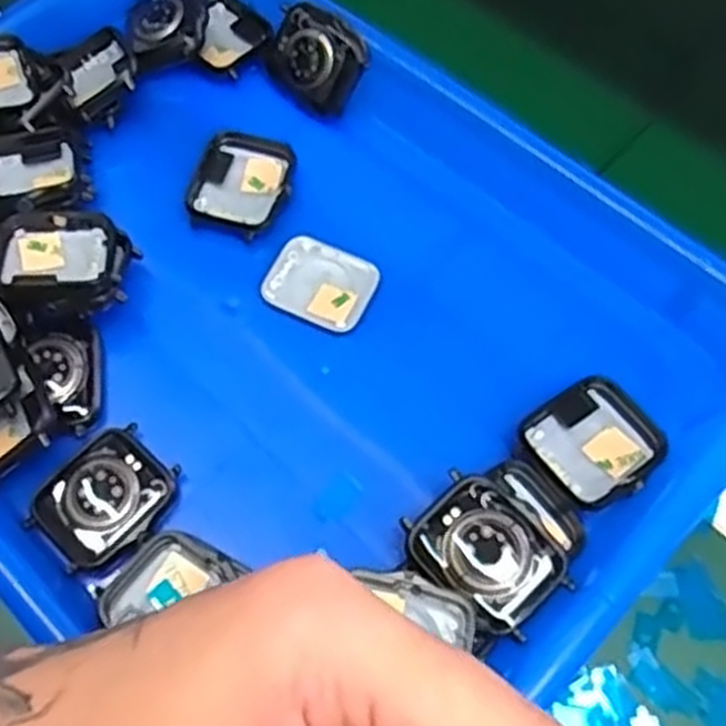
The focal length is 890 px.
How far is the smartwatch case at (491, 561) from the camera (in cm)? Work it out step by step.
Endpoints: (442, 492), (553, 591)
Real size ≈ 4.6 cm
Size in the image = √((553 − 442)² + (591 − 492)²) = 149 px
Distance from the camera = focal length × real size ÷ size in the image = 890 × 4.6 ÷ 149 = 27.5 cm
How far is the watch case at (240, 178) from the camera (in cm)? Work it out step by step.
Endpoints: (256, 136), (226, 229)
Real size ≈ 3.9 cm
Size in the image = √((256 − 226)² + (229 − 136)²) = 98 px
Distance from the camera = focal length × real size ÷ size in the image = 890 × 3.9 ÷ 98 = 35.4 cm
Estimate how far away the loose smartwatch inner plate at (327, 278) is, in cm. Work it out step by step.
Endpoints: (272, 263), (367, 306)
Real size ≈ 4.0 cm
Size in the image = √((367 − 272)² + (306 − 263)²) = 104 px
Distance from the camera = focal length × real size ÷ size in the image = 890 × 4.0 ÷ 104 = 34.2 cm
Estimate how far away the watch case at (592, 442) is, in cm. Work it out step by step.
Endpoints: (550, 399), (638, 488)
Real size ≈ 4.2 cm
Size in the image = √((638 − 550)² + (488 − 399)²) = 125 px
Distance from the camera = focal length × real size ÷ size in the image = 890 × 4.2 ÷ 125 = 29.9 cm
